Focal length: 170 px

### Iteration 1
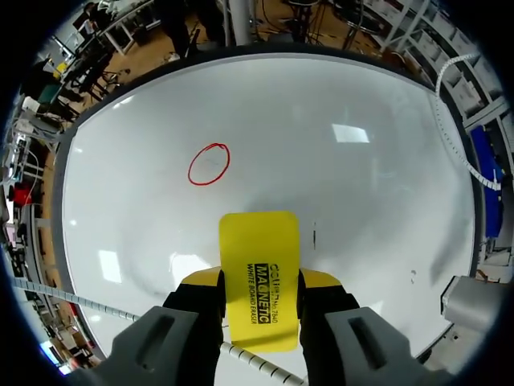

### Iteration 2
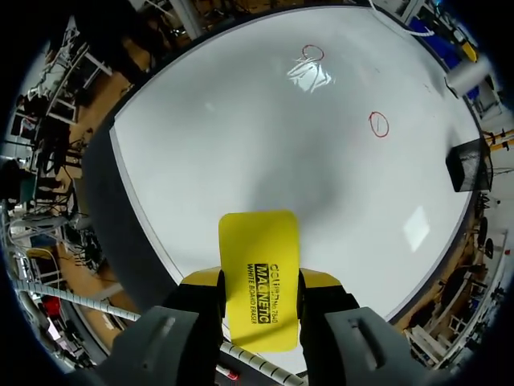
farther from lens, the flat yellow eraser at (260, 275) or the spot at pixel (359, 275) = The spot at pixel (359, 275).
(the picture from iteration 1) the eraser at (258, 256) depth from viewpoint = 90 mm.
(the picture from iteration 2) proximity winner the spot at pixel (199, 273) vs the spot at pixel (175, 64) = The spot at pixel (199, 273).
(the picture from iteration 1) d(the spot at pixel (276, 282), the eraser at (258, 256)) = 18 mm.
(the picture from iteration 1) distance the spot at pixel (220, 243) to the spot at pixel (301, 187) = 90 mm.
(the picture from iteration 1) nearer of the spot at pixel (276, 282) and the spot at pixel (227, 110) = The spot at pixel (276, 282).
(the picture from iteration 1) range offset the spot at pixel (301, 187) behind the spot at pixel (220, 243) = 58 mm.
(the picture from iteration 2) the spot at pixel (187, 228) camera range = 191 mm.
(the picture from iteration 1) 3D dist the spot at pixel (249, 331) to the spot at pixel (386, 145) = 225 mm.
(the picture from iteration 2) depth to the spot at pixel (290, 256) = 91 mm.
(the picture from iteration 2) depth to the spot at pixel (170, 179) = 195 mm.
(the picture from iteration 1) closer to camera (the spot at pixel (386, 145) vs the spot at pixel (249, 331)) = The spot at pixel (249, 331).
